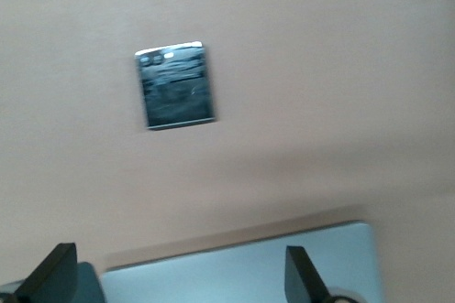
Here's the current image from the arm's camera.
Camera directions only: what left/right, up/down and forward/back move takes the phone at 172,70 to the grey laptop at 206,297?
37 millimetres right / 252 millimetres down / 15 millimetres forward
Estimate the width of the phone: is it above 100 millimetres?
no
